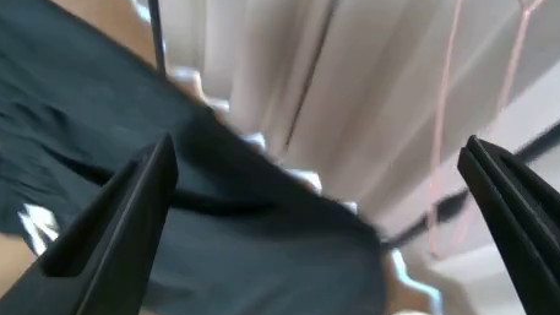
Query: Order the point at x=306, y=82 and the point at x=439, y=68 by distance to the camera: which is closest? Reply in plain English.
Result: Between the point at x=306, y=82 and the point at x=439, y=68, the one closer to the camera is the point at x=439, y=68.
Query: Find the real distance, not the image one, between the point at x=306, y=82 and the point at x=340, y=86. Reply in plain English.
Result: The point at x=306, y=82 and the point at x=340, y=86 sit about 3.8 inches from each other.
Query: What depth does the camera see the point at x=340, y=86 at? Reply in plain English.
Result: Relative to the camera, the point at x=340, y=86 sits at a depth of 40.7 inches.
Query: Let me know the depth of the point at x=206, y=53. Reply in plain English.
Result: The point at x=206, y=53 appears at a camera distance of 53.7 inches.
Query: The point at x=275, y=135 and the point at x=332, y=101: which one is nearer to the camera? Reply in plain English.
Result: When the point at x=275, y=135 and the point at x=332, y=101 are compared by distance to the camera, the closer is the point at x=332, y=101.
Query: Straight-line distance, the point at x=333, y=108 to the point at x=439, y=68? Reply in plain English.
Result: Going straight from the point at x=333, y=108 to the point at x=439, y=68 covers 15.0 inches.
